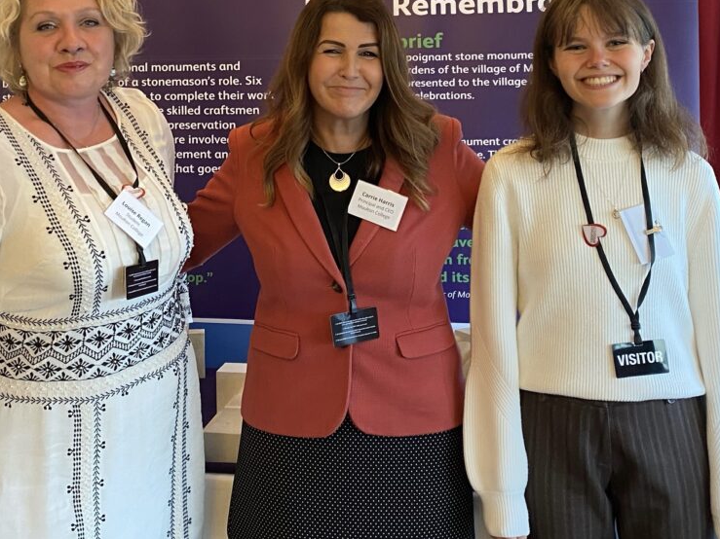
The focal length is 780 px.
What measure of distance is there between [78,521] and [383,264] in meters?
0.69

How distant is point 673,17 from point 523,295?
1642 millimetres

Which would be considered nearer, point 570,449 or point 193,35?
point 570,449

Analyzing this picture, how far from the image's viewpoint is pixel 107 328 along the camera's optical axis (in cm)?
136

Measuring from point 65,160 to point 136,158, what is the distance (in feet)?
0.47

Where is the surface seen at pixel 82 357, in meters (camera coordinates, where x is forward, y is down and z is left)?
(1.34, 0.15, 0.47)

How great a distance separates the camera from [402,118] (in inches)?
56.1

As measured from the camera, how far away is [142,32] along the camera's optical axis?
1448 mm

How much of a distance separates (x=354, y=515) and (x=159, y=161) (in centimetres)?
76

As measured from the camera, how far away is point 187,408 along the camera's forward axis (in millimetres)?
1535

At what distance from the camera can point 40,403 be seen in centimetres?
133

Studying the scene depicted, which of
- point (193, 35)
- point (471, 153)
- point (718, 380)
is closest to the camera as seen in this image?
point (718, 380)

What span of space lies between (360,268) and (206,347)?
169 cm

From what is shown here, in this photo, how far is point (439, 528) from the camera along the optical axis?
1.42 meters

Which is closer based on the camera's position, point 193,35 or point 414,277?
point 414,277

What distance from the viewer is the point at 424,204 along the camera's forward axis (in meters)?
1.41

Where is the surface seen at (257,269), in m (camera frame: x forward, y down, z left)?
(1.48, 0.00, 0.19)

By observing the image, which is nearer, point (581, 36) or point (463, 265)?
point (581, 36)

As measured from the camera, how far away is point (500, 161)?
136cm

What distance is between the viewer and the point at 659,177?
132cm

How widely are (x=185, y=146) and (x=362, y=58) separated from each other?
1.63 metres

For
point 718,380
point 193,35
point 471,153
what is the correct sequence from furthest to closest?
point 193,35 > point 471,153 > point 718,380

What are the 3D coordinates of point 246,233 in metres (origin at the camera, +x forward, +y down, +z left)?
(1.47, -0.07, 0.21)
